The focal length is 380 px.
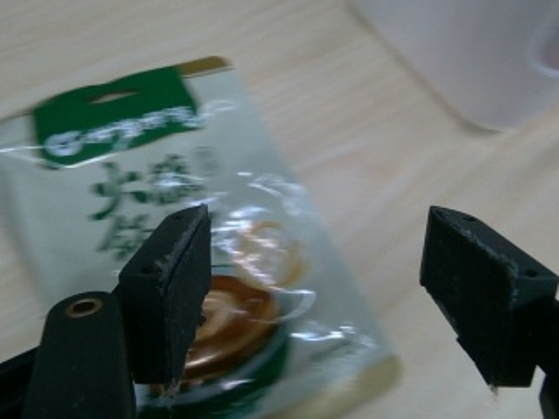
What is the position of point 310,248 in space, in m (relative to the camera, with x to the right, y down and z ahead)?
(0.013, 0.017, 0.162)

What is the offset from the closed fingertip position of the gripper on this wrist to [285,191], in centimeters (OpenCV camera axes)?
(-0.9, -1.5, 6.2)

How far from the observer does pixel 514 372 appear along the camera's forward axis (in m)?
0.067

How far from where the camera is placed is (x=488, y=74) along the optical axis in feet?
0.545

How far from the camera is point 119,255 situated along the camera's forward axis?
14.7 centimetres

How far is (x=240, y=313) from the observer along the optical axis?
0.140 meters

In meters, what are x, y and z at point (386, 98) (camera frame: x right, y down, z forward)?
(0.058, -0.060, 0.204)

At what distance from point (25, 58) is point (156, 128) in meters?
0.094

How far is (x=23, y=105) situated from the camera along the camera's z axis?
190 millimetres

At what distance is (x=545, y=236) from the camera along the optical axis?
174 millimetres

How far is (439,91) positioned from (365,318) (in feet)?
0.414

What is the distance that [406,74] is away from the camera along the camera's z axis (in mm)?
212

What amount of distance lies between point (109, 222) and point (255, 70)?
0.112 meters

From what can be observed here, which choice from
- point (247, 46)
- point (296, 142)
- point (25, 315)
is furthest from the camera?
point (247, 46)

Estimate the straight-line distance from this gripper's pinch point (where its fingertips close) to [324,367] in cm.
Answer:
5.9

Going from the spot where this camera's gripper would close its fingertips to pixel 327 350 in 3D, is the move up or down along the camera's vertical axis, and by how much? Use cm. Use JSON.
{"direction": "down", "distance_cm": 4.7}

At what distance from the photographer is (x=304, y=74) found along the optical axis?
0.207 metres

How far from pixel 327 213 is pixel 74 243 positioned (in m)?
0.105

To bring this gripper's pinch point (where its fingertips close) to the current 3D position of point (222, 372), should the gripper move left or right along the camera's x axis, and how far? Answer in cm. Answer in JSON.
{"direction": "left", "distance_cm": 3.1}

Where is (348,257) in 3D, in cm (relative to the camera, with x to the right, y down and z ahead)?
(3.0, 2.1, 16.4)

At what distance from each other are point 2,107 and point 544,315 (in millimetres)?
233

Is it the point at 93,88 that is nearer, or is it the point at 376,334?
the point at 376,334

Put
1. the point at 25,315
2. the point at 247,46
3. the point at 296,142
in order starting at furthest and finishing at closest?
1. the point at 247,46
2. the point at 296,142
3. the point at 25,315

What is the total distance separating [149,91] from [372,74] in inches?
4.77

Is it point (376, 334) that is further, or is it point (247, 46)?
point (247, 46)

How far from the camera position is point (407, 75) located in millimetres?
212

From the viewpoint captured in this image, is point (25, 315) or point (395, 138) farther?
point (395, 138)
